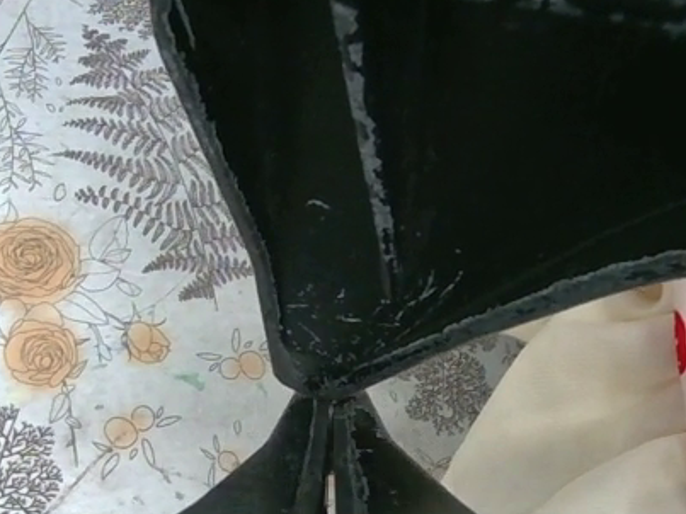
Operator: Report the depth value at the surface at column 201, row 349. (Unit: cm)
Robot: about 30.1 cm
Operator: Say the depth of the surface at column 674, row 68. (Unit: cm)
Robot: about 6.2 cm
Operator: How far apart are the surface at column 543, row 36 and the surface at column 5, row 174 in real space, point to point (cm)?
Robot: about 29.0 cm
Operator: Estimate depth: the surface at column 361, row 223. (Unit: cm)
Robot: about 9.1 cm
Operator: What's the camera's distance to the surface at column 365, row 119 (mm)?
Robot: about 79 mm
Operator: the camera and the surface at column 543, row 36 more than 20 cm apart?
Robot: no
